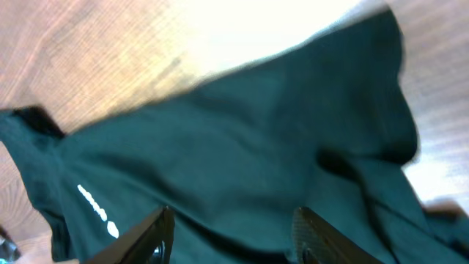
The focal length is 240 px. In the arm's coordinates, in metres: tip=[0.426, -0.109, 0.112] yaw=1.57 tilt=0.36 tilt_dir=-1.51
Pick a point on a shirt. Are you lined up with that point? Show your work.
Shirt: pixel (256, 132)
Spot straight below the gripper: (283, 116)
Error right in the picture: about -0.021 m
Error up in the picture: about -0.018 m
Picture right, in the arm's axes = (cos(yaw), sin(yaw)) = (cos(1.57), sin(1.57)) = (0.001, 1.000)
Picture up, in the arm's axes = (-sin(yaw), cos(yaw)) = (-1.000, 0.001)
Move = error right * picture right + error up * picture up = -0.021 * (0.001, 1.000) + (-0.018) * (-1.000, 0.001) = (0.018, -0.021) m
Target = tip + move = (0.426, -0.109) + (0.018, -0.021) = (0.444, -0.130) m
Distance to move = sqrt(0.018^2 + (-0.021)^2) = 0.028 m
Lined up (within 0.02 m)? 0.028 >= 0.02, so no
